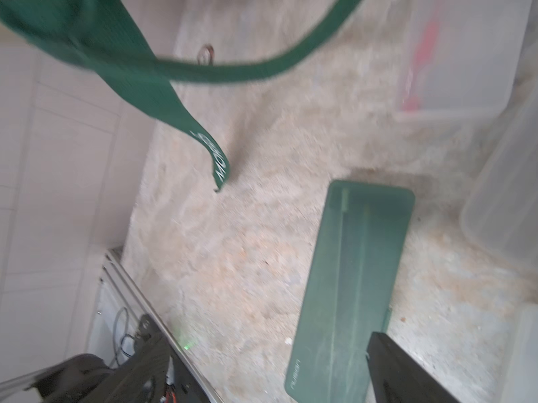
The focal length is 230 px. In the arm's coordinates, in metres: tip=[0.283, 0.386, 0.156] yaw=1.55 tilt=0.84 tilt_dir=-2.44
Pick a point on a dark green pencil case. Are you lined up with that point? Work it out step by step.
Dark green pencil case: at (349, 286)
Going straight down, the gripper lands at: (357, 288)
Gap right in the picture ≈ -0.006 m
Gap up in the picture ≈ 0.002 m
Picture right, in the arm's axes = (cos(yaw), sin(yaw)) = (cos(1.55), sin(1.55)) = (0.021, 1.000)
Picture up, in the arm's axes = (-sin(yaw), cos(yaw)) = (-1.000, 0.021)
Move = gap right * picture right + gap up * picture up = -0.006 * (0.021, 1.000) + 0.002 * (-1.000, 0.021) = (-0.002, -0.006) m
Goal = tip + move = (0.283, 0.386) + (-0.002, -0.006) = (0.281, 0.380) m
Length of the move = sqrt((-0.002)^2 + (-0.006)^2) = 0.006 m
Lined up (within 0.02 m)? 0.006 < 0.02, so yes
